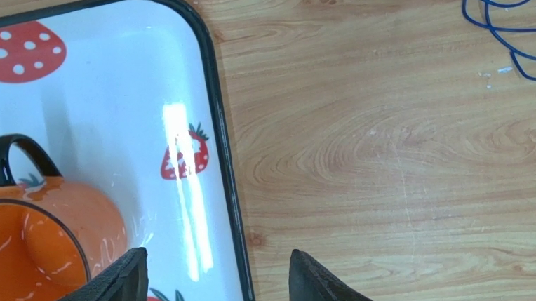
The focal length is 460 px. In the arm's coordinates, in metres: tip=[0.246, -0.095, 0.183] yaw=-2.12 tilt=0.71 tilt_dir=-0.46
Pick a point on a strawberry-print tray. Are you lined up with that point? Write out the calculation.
Strawberry-print tray: pixel (84, 75)
Going straight down, the gripper lands at: (239, 189)
Error right in the image: about -0.107 m
Error up in the image: about 0.077 m
Image right, in the arm's axes = (cos(yaw), sin(yaw)) = (cos(-2.12), sin(-2.12)) = (-0.522, -0.853)
Image up, in the arm's axes = (-sin(yaw), cos(yaw)) = (0.853, -0.522)
Move = error right * image right + error up * image up = -0.107 * (-0.522, -0.853) + 0.077 * (0.853, -0.522) = (0.122, 0.051) m
New position = tip + move = (0.246, -0.095) + (0.122, 0.051) = (0.368, -0.044) m
Distance to move = sqrt(0.122^2 + 0.051^2) = 0.132 m
Lined up (within 0.02 m)? 0.132 >= 0.02, so no
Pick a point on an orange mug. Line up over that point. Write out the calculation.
Orange mug: pixel (34, 240)
Going straight down, the gripper lands at: (239, 189)
Error right in the image: about -0.147 m
Error up in the image: about -0.040 m
Image right, in the arm's axes = (cos(yaw), sin(yaw)) = (cos(-2.12), sin(-2.12)) = (-0.522, -0.853)
Image up, in the arm's axes = (-sin(yaw), cos(yaw)) = (0.853, -0.522)
Move = error right * image right + error up * image up = -0.147 * (-0.522, -0.853) + (-0.040) * (0.853, -0.522) = (0.043, 0.146) m
New position = tip + move = (0.246, -0.095) + (0.043, 0.146) = (0.289, 0.051) m
Distance to move = sqrt(0.043^2 + 0.146^2) = 0.152 m
Lined up to begin with (within 0.02 m)? 0.152 >= 0.02, so no
